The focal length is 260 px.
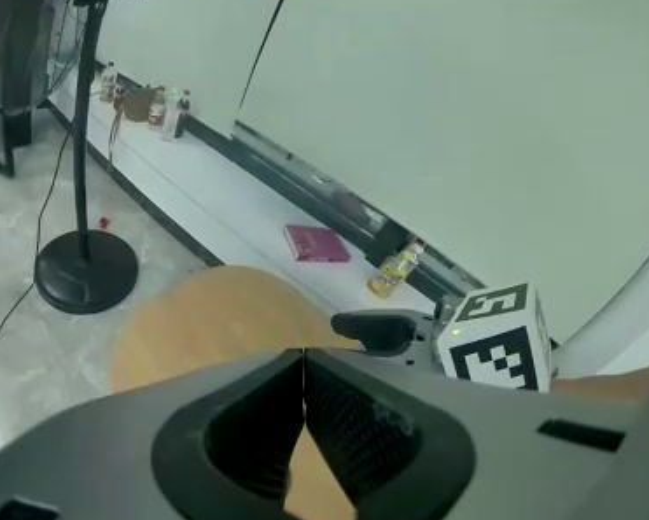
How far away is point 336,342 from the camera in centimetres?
66.8

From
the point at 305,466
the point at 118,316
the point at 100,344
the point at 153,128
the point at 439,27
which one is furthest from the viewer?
the point at 153,128

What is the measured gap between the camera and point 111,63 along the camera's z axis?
35.89 inches

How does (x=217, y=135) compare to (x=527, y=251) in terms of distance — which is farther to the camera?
(x=217, y=135)

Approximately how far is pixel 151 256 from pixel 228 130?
0.682m

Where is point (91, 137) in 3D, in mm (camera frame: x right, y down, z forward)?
(-1381, -696, 1124)

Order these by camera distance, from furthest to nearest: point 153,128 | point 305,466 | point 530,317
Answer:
point 153,128
point 305,466
point 530,317

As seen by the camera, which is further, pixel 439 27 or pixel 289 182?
pixel 289 182

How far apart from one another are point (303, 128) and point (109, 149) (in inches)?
43.40

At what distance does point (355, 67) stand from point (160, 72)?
1.040m

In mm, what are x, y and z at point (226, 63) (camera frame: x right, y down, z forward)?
(-409, -828, 891)

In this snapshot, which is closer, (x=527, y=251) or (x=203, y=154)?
(x=527, y=251)

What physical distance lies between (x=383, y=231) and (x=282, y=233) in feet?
1.381

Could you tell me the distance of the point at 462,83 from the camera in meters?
0.682

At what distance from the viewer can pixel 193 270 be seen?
1139mm

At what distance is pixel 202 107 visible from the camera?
103.5 cm

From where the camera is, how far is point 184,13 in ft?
2.681

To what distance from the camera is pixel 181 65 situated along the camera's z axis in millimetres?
956

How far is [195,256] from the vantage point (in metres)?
1.196

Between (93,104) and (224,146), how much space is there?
2.828ft

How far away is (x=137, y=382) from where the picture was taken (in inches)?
14.92

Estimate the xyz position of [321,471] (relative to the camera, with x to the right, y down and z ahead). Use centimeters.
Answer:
(0.0, 44.3, 48.6)

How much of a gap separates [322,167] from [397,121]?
32.4 cm
